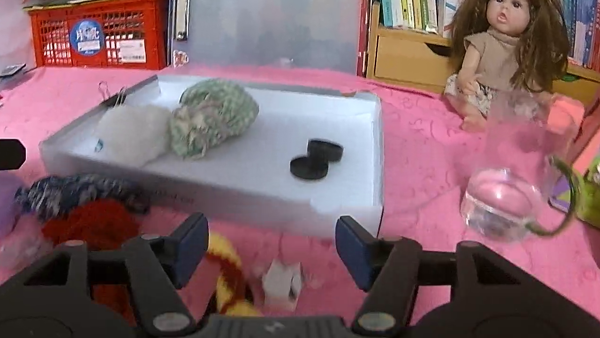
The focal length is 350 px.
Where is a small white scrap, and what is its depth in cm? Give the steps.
Location: (282, 282)
Edge pixels: (261, 281), (302, 287)
Apparent size = √((302 − 261)² + (287 − 281)²) = 41 px
Physical size ≈ 2.2 cm
Distance = focal length × physical size ÷ apparent size = 350 × 2.2 ÷ 41 = 18.8 cm
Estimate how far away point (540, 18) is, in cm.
36.4
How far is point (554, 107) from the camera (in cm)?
26.3
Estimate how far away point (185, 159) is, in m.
0.326
